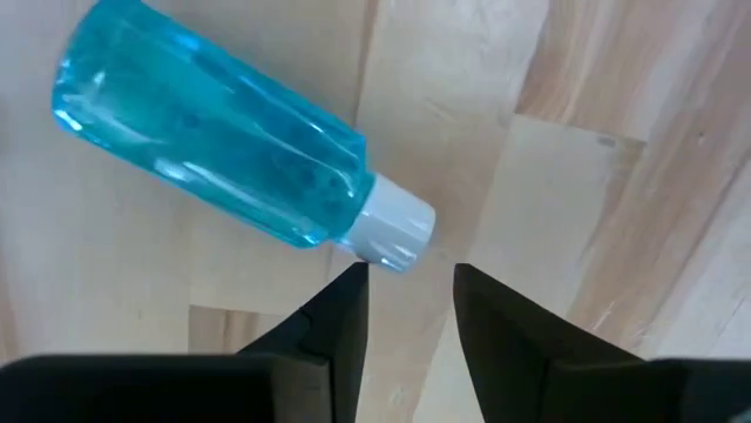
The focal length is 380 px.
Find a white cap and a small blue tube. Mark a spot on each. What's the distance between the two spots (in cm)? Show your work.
White cap: pixel (393, 229), depth ≈ 9.7 cm
Small blue tube: pixel (211, 148), depth ≈ 8.8 cm
Offset across the image ≈ 4.6 cm
Depth offset = 9.7 − 8.8 = 0.9 cm
Distance = √(offset across the image² + depth offset²) = √(4.6² + 0.9²) = 4.7 cm
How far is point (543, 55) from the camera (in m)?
0.103
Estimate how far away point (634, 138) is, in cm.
11.4
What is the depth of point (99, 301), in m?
0.123
